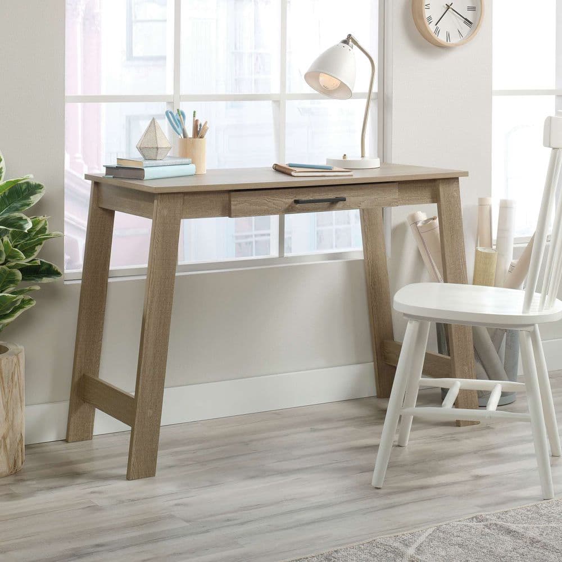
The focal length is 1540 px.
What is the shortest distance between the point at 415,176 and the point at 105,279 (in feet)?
3.42

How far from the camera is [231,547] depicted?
3.65 meters

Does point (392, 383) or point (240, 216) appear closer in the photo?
point (240, 216)

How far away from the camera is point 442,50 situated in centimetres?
588

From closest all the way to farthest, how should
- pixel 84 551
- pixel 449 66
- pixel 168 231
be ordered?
pixel 84 551, pixel 168 231, pixel 449 66

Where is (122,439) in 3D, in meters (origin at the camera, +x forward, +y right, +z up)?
(5.05, -0.52, -0.52)

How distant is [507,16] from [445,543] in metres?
3.26

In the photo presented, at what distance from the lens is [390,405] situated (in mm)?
4251

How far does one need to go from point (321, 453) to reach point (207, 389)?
72 centimetres

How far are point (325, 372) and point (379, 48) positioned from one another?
1.23m

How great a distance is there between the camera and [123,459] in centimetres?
471

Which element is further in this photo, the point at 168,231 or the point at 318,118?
the point at 318,118

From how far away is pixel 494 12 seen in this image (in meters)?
6.34

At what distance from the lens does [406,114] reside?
5.81m

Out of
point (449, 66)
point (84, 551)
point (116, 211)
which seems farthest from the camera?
point (449, 66)

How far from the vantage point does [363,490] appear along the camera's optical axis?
4261 millimetres

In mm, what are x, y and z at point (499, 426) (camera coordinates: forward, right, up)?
(5266, 747, -496)

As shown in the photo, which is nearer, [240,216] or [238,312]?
[240,216]

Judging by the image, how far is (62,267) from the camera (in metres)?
4.95

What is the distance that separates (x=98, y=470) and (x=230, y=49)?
1.61m

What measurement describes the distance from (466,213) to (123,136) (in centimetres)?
159

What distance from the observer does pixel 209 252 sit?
548 centimetres

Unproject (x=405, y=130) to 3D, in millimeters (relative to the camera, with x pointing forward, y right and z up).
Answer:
(5812, 469, 566)
